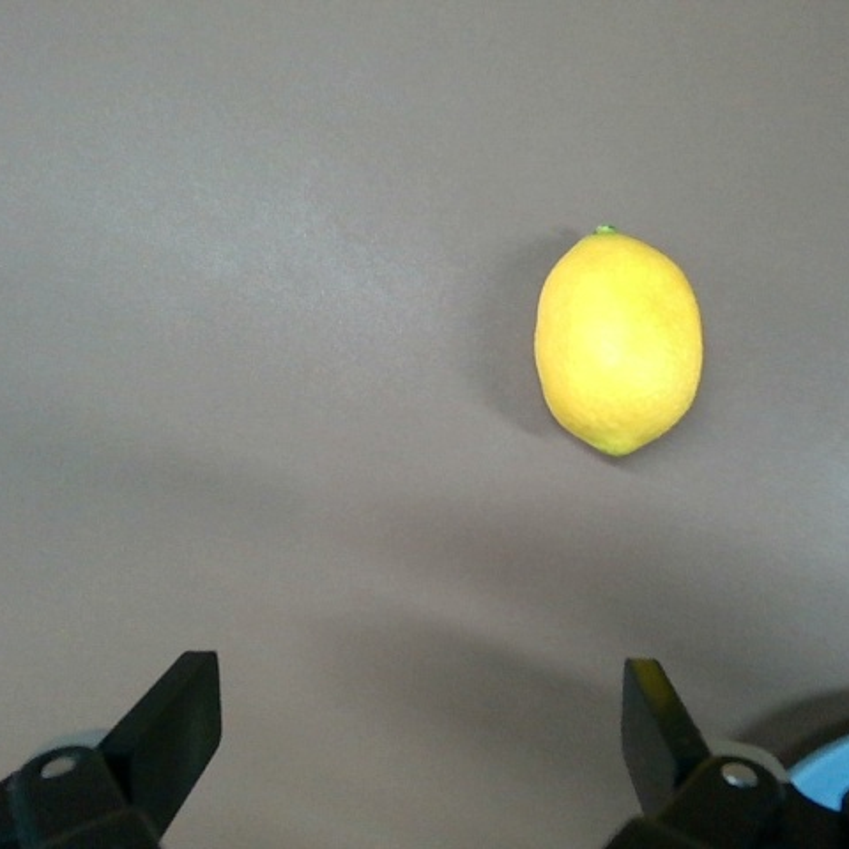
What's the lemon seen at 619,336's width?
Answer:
About 7.1 centimetres across.
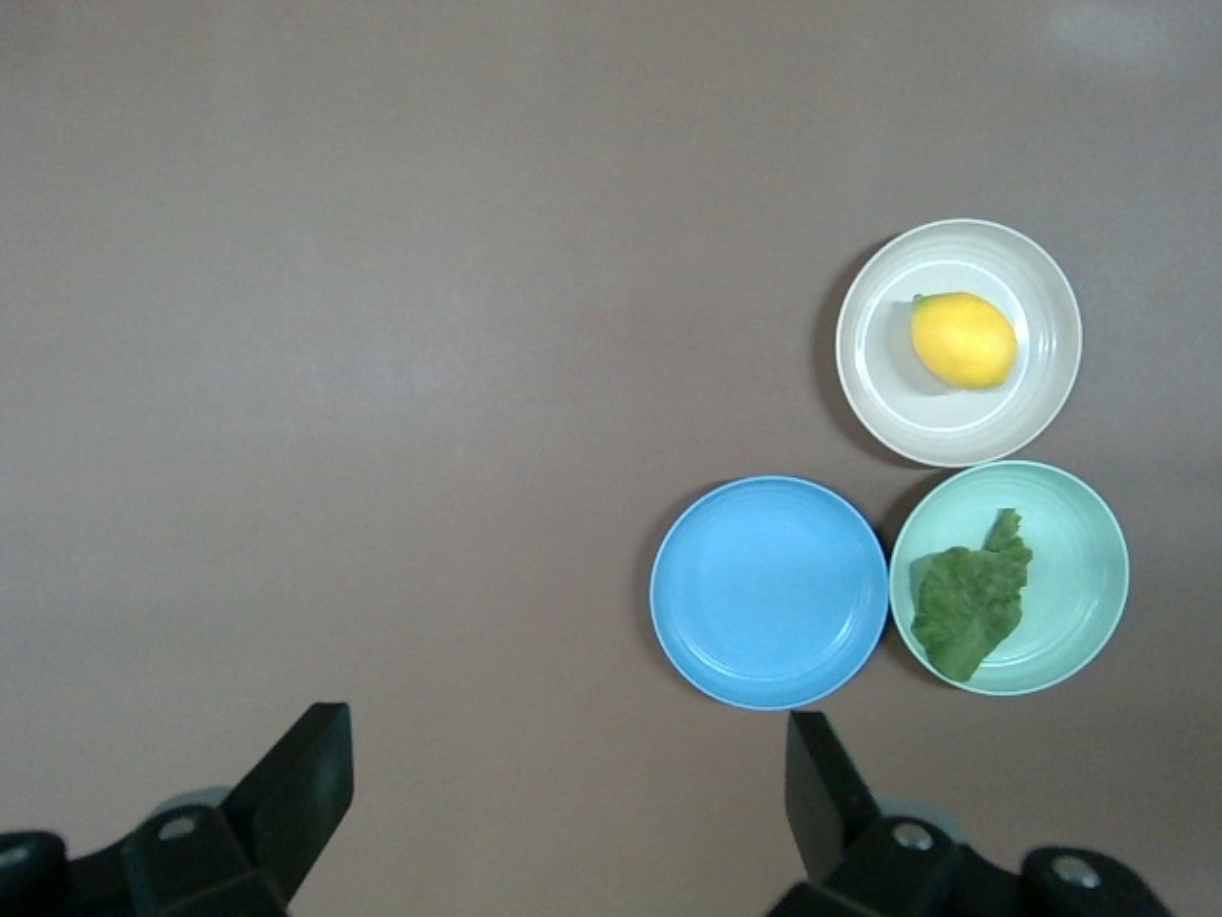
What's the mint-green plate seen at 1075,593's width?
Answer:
About 19.6 centimetres across.
